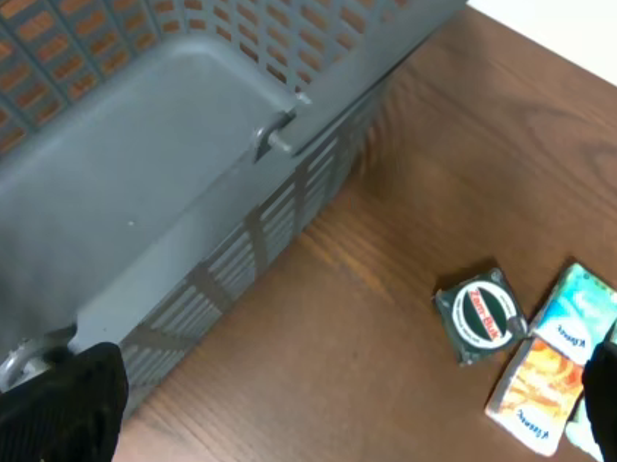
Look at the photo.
Please say if the grey basket at (174, 132) is on the left or right of the tool. -> Left.
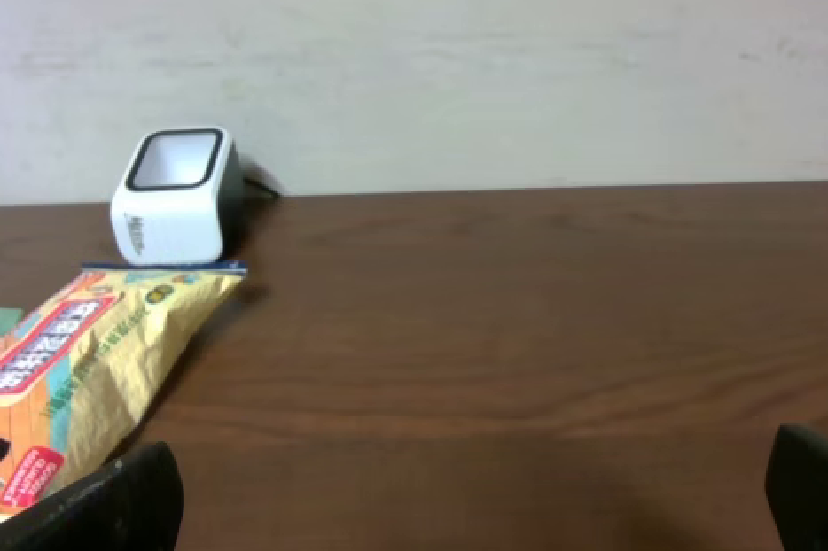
Please say if the snack bag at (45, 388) is on the left or right of the tool. -> Left.
